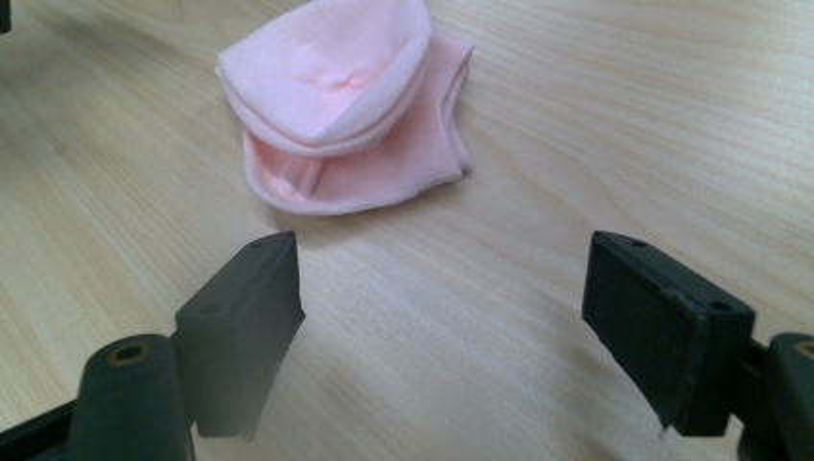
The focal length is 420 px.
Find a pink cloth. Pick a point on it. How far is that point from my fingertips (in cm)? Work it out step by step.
Where the fingertips would meet: at (439, 254), depth ≈ 11.2 cm
Pink cloth: at (342, 75), depth ≈ 16.3 cm
Ahead = object depth - fingertip depth = 16.3 - 11.2 = 5.1 cm
Right of the fingertips ≈ -3.4 cm
Down from the fingertips ≈ -6.7 cm
Straight-line distance = √(ahead² + right² + down²) = √(5.1² + (-3.4)² + (-6.7)²) = 9.1 cm
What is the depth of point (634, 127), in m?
0.151
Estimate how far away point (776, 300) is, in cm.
11.4
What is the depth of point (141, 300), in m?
0.135
